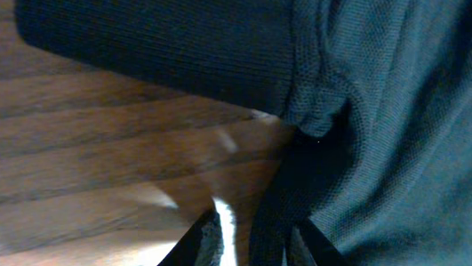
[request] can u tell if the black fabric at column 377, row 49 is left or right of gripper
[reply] right
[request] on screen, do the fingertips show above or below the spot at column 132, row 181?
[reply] below
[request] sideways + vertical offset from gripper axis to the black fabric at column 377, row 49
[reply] 41 millimetres right / 52 millimetres up
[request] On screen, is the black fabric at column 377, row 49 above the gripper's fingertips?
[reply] yes
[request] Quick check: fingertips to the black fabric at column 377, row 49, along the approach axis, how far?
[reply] 24 millimetres
